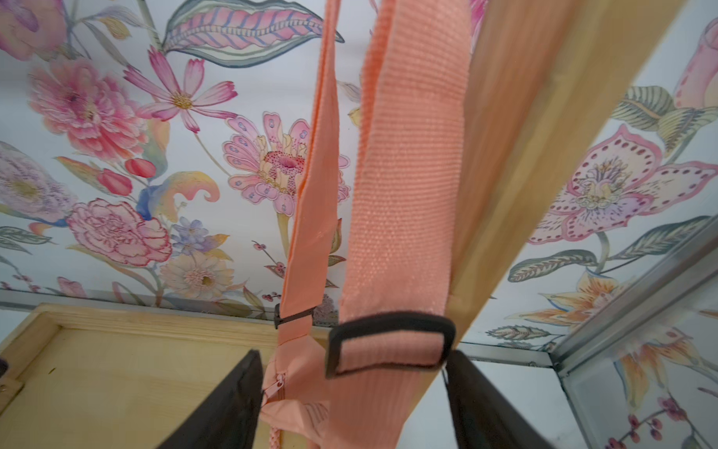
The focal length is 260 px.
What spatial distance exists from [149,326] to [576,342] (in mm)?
715

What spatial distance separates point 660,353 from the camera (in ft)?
1.196

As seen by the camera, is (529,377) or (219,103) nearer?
(219,103)

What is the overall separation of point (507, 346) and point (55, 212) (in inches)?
30.19

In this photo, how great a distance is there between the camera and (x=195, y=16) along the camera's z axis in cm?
21.8

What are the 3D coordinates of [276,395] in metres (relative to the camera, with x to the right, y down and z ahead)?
(-0.101, 0.193, 0.319)

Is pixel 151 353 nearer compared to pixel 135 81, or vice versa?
pixel 135 81

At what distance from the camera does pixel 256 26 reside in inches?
8.69

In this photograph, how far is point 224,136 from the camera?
0.287 m

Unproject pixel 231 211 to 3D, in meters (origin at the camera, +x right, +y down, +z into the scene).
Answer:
(-0.176, -0.017, 0.356)

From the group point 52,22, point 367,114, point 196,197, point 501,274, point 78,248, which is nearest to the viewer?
point 367,114

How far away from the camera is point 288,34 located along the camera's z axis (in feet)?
0.732

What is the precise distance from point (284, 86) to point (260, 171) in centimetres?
10.1

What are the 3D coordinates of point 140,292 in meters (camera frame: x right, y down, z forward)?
(-0.404, 0.116, 0.478)

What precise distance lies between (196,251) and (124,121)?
0.640ft

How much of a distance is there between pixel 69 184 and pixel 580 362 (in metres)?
0.818

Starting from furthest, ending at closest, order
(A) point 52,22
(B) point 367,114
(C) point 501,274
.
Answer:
(A) point 52,22, (C) point 501,274, (B) point 367,114

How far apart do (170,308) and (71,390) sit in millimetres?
154

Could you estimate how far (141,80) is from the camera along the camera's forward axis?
251 mm

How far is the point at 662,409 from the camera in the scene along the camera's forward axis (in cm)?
35.8

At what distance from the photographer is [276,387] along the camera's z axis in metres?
0.321

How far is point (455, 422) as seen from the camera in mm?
93

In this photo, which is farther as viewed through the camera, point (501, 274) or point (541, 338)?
point (541, 338)
